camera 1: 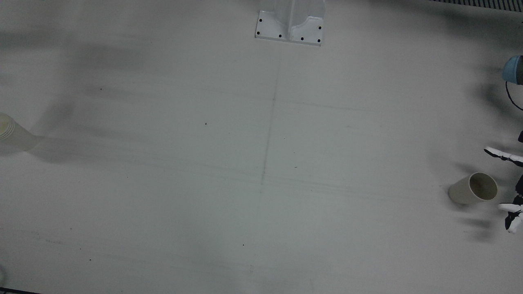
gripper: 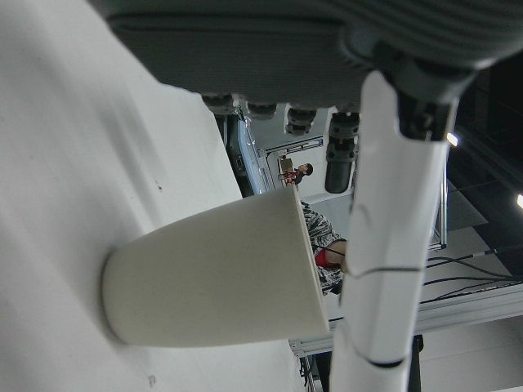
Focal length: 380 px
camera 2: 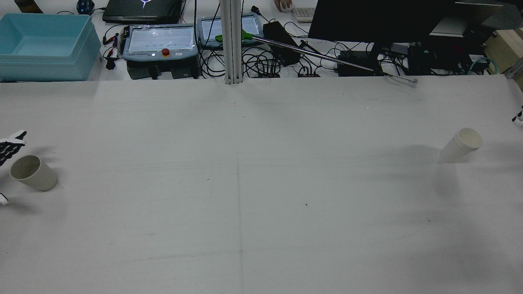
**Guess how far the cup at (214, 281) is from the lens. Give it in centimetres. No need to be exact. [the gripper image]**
17 cm.

